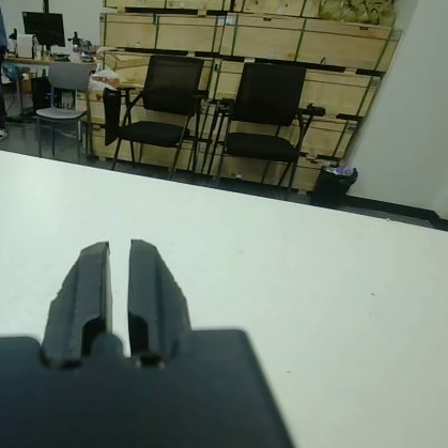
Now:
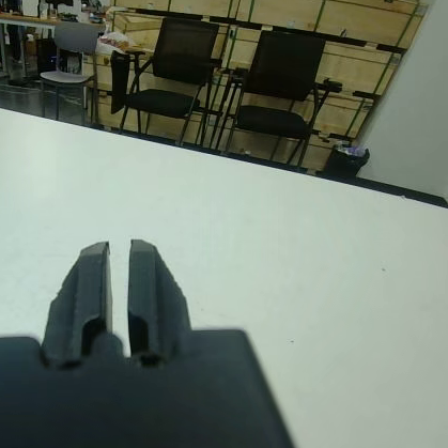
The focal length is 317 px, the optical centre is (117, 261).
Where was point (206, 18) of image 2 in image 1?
[192, 54]
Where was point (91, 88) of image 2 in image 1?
[85, 122]
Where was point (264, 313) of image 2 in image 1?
[260, 344]
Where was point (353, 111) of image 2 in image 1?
[338, 133]
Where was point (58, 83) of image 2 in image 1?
[53, 119]
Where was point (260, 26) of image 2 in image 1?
[243, 58]
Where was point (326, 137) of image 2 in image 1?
[314, 158]
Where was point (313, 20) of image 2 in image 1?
[293, 51]
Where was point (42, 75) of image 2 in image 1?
[37, 112]
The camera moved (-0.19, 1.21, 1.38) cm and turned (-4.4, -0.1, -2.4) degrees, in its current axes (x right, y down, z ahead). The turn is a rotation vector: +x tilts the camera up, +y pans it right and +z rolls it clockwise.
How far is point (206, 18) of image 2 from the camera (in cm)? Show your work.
Match in image 1: (192, 54)
Lens distortion: small
With the camera's turn undone = (192, 54) rotated by (4.4, 0.1, 2.4) degrees = (206, 21)
Parallax in y = 21 - 18 = 3 px, too small to triangulate
Estimated depth ≈ 234.7 cm
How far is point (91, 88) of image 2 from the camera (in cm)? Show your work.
Match in image 1: (85, 122)
Lens distortion: small
With the camera's turn undone = (85, 122) rotated by (4.4, 0.1, 2.4) degrees = (91, 91)
Parallax in y = 91 - 88 = 3 px, too small to triangulate
Estimated depth ≈ 268.0 cm
